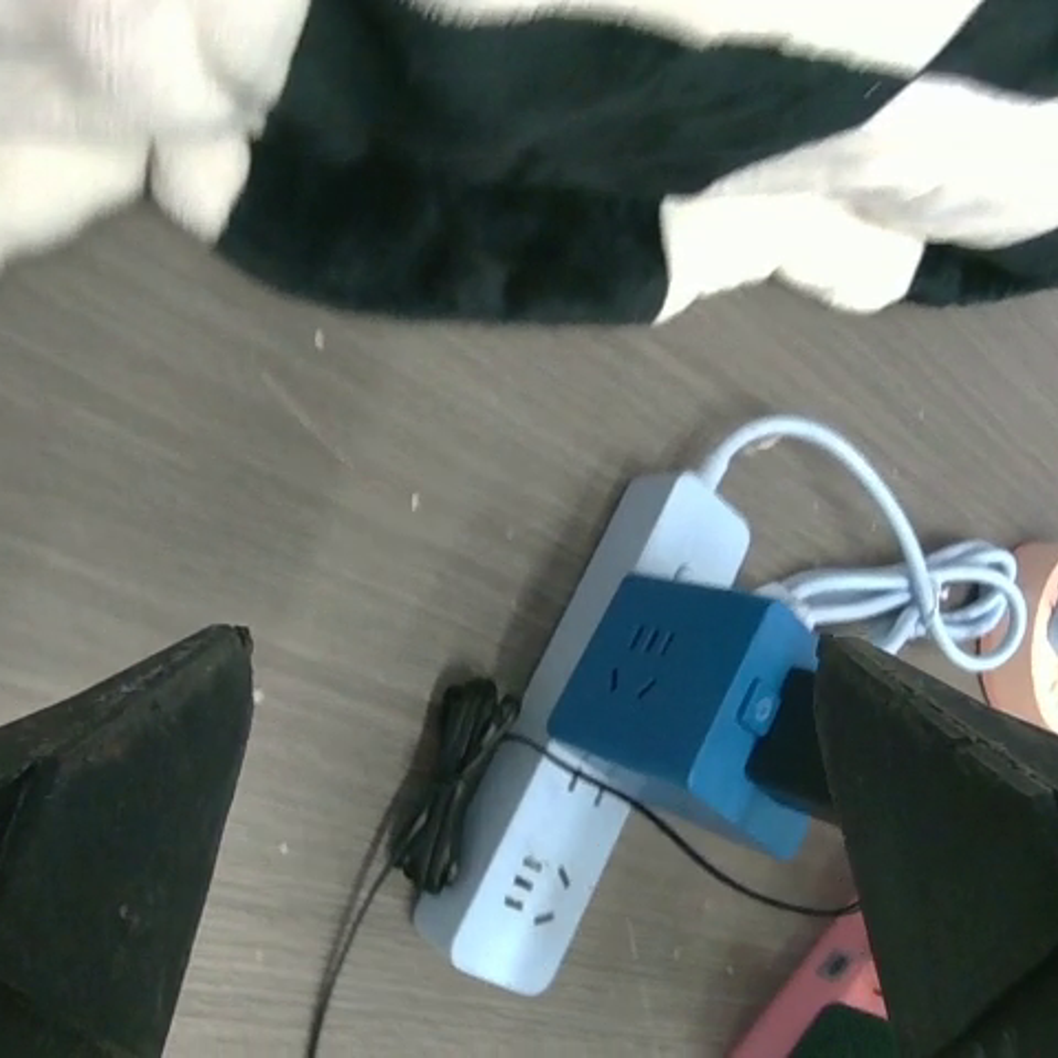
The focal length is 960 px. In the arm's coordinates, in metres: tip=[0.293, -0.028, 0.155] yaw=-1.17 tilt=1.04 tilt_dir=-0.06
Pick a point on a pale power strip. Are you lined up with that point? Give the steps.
Pale power strip: at (497, 920)
Going straight down, the gripper lands at: (230, 604)
Error right in the image ≈ 0.072 m
Error up in the image ≈ -0.096 m
Image right, in the arm's axes = (cos(yaw), sin(yaw)) = (cos(-1.17), sin(-1.17)) = (0.390, -0.921)
Image up, in the arm's axes = (-sin(yaw), cos(yaw)) = (0.921, 0.390)
Move = error right × image right + error up × image up = 0.072 × (0.390, -0.921) + (-0.096) × (0.921, 0.390) = (-0.060, -0.104) m
New position = tip + move = (0.293, -0.028) + (-0.060, -0.104) = (0.233, -0.132) m
Distance to move = √((-0.060)² + (-0.104)²) = 0.120 m
Lined up (within 0.02 m)? 0.120 ≥ 0.02, so no
